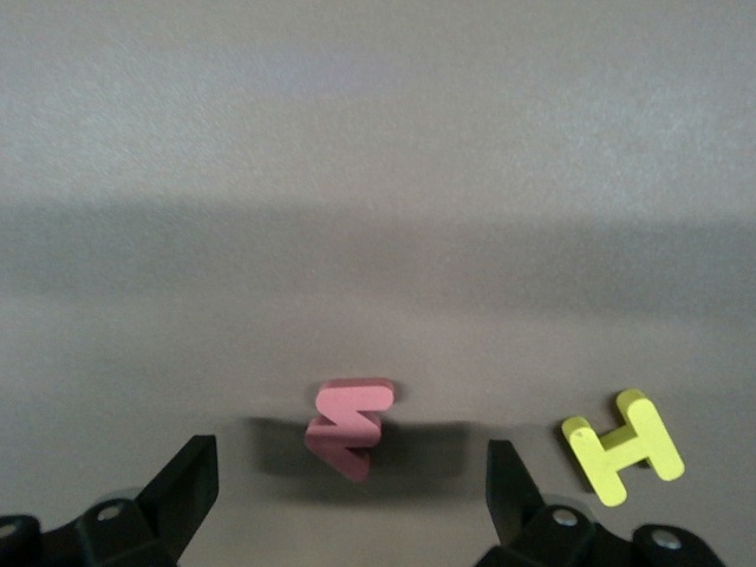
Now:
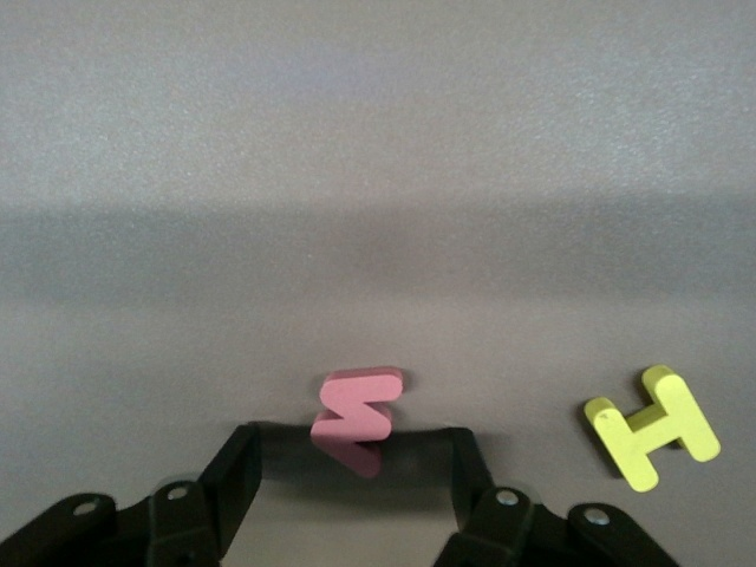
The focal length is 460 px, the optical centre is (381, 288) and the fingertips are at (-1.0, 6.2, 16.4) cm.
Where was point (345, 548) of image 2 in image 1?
[329, 540]
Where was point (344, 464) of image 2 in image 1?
[334, 468]
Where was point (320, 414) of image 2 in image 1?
[315, 419]
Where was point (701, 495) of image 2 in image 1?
[665, 512]
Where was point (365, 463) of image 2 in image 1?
[354, 468]
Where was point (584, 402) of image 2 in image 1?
[561, 420]
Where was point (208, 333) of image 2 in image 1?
[212, 338]
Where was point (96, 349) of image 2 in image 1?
[104, 347]
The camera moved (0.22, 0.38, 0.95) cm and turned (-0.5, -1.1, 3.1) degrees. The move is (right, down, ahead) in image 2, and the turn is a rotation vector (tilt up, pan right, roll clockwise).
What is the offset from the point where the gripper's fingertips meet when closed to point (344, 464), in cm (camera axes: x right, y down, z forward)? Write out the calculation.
Same point in image 1: (334, 468)
Lens distortion: small
With the camera's turn undone = (334, 468) rotated by (0.5, 1.1, -3.1) degrees = (353, 465)
Parallax in x = 353 - 344 = 9 px, too small to triangulate
Depth ≈ 15.2 cm
Right of the camera = (x - centre x) × depth / focal length = (344 - 381) × 15.2 / 460 = -1.2 cm
Down from the camera = (y - centre y) × depth / focal length = (464 - 288) × 15.2 / 460 = 5.8 cm
Offset = (right, down, depth) - fingertips = (-1.2, 5.8, 15.2) - (-1.0, 6.2, 16.4) = (-0.2, -0.4, -1.2) cm
Between the fingers? yes
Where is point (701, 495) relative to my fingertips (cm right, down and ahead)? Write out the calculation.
Same point in image 1: (665, 512)
Lens distortion: small
With the camera's turn undone = (665, 512) rotated by (0.5, 1.1, -3.1) degrees = (688, 494)
Parallax in x = 688 - 701 = -13 px
Pixels from centre = 688 - 381 = 307 px
Depth = (focal length × move right - pixels from centre × move ahead) / parallax = (460 × 0.22 - 307 × 0.95) / (-13) = (101.2 - 291.65) / (-13) = -190.45 / (-13) = 14.6 cm
Right of the camera = (x - centre x) × depth / focal length = (701 - 381) × 14.6 / 460 = 10.2 cm
Down from the camera = (y - centre y) × depth / focal length = (495 - 288) × 14.6 / 460 = 6.6 cm
Offset = (right, down, depth) - fingertips = (10.2, 6.6, 14.6) - (-1.0, 6.2, 16.4) = (11.2, 0.4, -1.8) cm
Between the fingers? no
